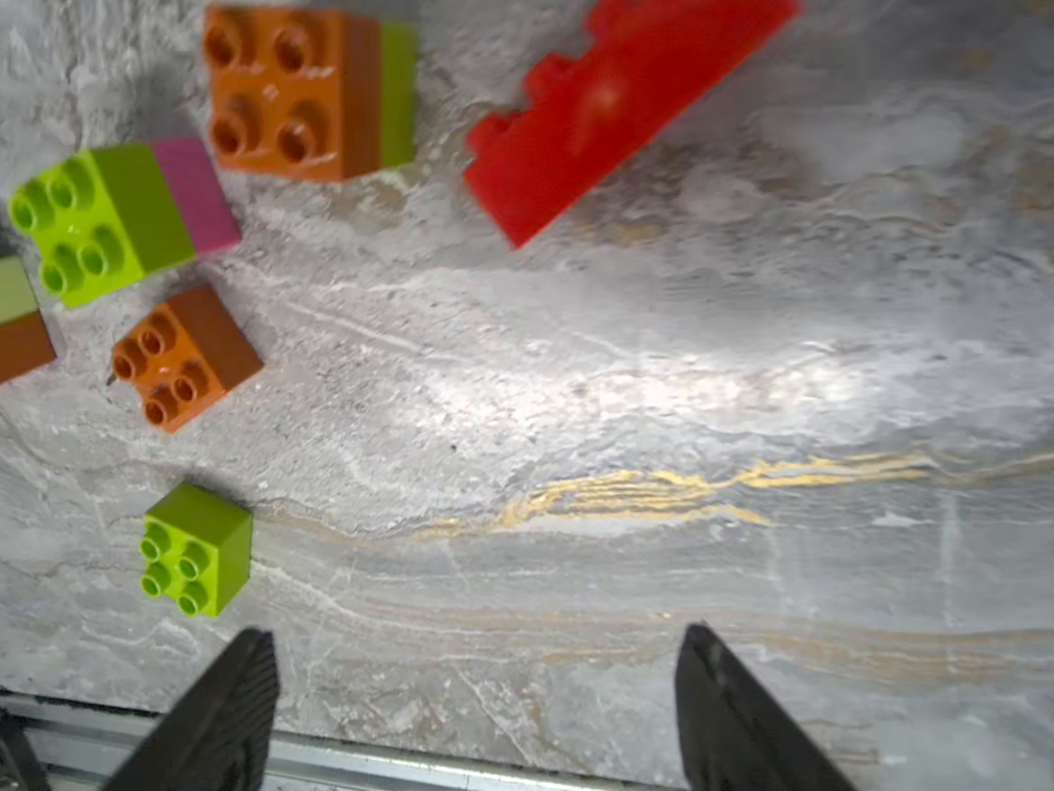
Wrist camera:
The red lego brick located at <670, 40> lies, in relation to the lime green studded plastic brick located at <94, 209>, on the right side of it in the image.
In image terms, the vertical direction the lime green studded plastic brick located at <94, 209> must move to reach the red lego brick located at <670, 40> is up.
